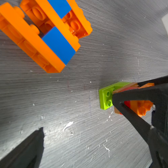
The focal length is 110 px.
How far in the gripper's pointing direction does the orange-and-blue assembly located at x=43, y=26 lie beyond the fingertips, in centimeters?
6.8 centimeters.
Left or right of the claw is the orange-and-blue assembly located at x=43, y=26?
Left.
